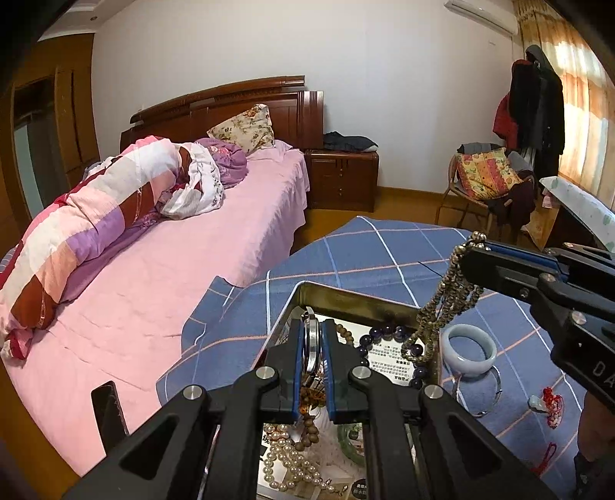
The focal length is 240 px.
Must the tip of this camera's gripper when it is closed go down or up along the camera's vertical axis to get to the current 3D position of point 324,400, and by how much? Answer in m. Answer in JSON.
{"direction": "down", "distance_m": 0.078}

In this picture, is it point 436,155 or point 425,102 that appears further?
point 436,155

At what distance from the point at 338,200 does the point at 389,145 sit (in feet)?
2.381

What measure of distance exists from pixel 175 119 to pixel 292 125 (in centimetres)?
105.6

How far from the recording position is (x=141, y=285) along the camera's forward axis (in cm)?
50.4

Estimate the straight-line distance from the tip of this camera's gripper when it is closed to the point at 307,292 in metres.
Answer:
0.116

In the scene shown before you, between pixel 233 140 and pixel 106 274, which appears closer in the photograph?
pixel 106 274

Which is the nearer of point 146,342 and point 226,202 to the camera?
point 146,342

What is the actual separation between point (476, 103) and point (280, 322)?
246.5 centimetres

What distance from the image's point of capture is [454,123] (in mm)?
1546

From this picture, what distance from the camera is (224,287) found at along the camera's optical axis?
0.493 metres

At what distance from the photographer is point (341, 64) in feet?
4.496

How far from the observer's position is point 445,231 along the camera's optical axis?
0.401 m

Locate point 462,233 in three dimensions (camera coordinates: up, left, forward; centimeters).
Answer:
(6.4, -30.4, 39.7)

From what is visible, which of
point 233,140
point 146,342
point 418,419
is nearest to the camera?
point 418,419

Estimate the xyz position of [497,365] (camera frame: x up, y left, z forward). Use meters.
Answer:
(-0.116, -0.218, 0.191)

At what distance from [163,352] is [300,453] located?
0.348 m

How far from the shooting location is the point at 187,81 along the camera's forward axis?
1.426m

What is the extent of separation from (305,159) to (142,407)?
5.384 ft

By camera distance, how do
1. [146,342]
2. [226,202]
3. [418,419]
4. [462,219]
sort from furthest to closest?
[462,219] → [226,202] → [146,342] → [418,419]

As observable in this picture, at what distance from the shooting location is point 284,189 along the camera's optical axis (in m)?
1.044

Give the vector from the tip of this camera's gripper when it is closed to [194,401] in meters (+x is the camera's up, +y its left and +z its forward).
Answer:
(-0.008, 0.036, -0.071)

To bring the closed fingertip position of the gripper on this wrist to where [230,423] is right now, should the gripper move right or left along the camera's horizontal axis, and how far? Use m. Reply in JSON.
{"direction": "left", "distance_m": 0.022}

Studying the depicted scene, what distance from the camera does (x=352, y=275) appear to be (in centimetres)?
31.1

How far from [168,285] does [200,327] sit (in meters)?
0.190

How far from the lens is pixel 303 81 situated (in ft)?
4.640

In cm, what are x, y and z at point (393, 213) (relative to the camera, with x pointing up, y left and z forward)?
(41.3, -66.5, 176.5)
